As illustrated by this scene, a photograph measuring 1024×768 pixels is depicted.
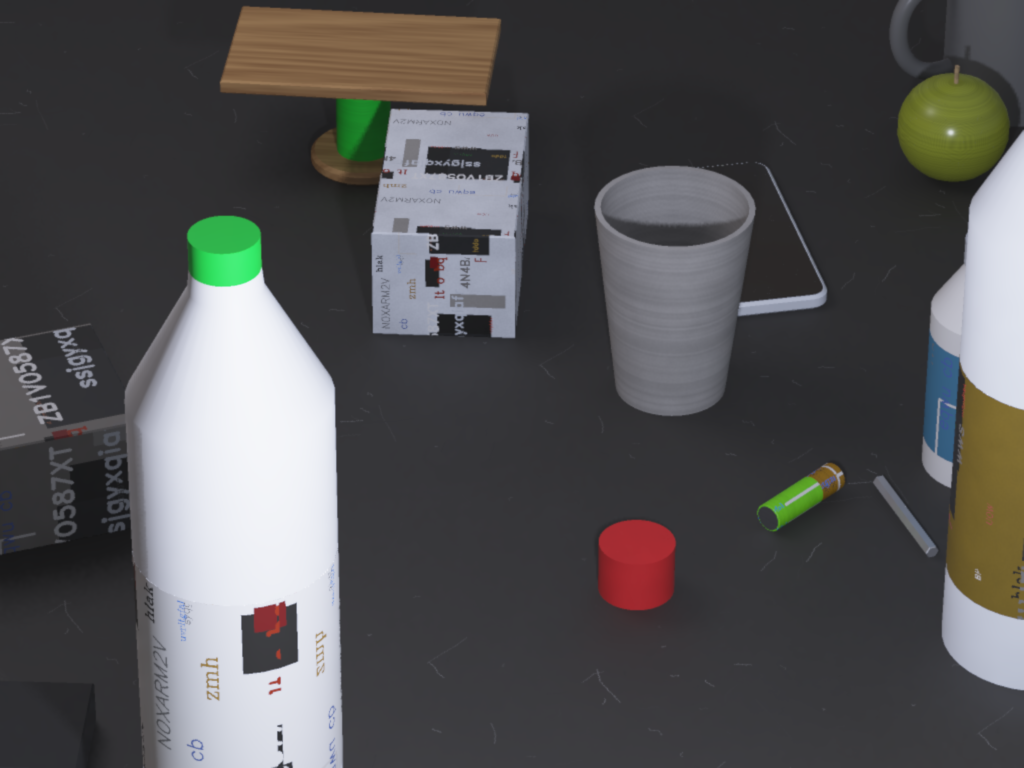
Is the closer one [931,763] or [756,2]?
[931,763]

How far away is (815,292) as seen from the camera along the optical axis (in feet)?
8.020

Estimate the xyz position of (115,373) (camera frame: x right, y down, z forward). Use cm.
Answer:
(-19.3, -0.5, 228.2)

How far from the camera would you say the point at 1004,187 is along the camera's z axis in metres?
2.060

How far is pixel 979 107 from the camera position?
8.273 feet

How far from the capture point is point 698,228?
7.775ft

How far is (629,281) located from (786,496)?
135mm

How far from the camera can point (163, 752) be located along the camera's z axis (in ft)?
6.650

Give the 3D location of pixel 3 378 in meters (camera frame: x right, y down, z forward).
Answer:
(-0.248, -0.003, 2.278)

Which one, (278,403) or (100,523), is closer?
(278,403)

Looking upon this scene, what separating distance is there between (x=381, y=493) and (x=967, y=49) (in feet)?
1.603

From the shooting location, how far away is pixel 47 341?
2306 mm

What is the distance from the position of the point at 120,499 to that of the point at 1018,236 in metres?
0.481

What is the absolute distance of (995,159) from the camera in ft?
8.323

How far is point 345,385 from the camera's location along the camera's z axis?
238.5cm

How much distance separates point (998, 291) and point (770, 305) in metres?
0.379

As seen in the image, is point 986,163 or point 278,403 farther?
point 986,163
